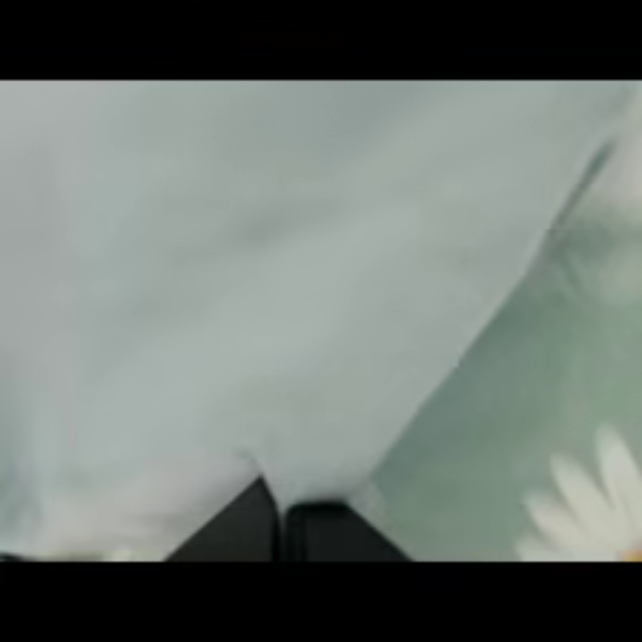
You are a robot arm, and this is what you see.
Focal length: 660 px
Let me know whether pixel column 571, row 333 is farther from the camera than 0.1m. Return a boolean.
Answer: True
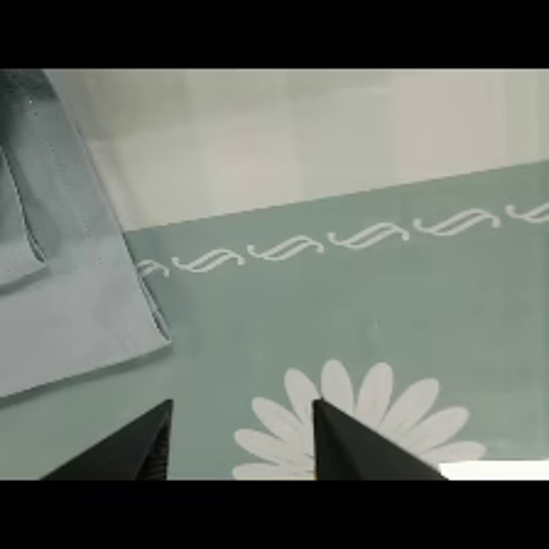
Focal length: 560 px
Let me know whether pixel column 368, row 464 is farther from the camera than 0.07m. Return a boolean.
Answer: True
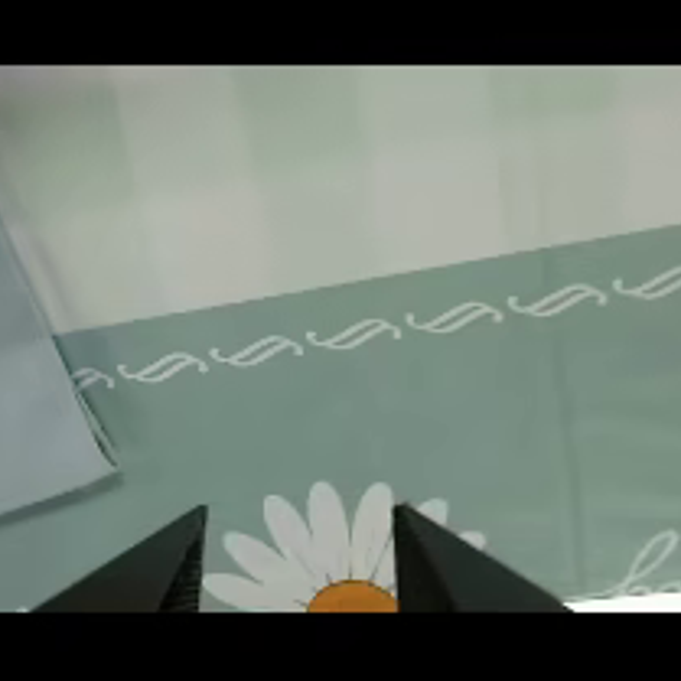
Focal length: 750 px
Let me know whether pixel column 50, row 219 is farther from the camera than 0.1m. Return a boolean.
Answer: True
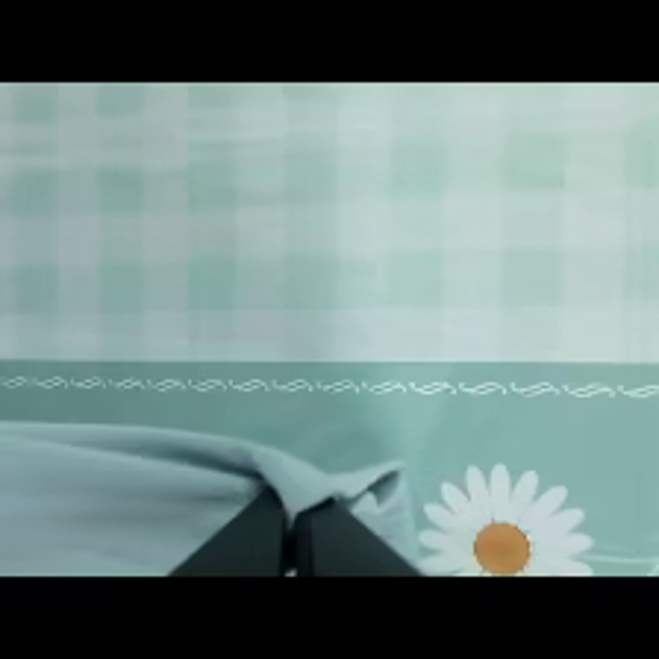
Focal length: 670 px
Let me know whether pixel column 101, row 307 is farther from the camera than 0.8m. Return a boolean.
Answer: False
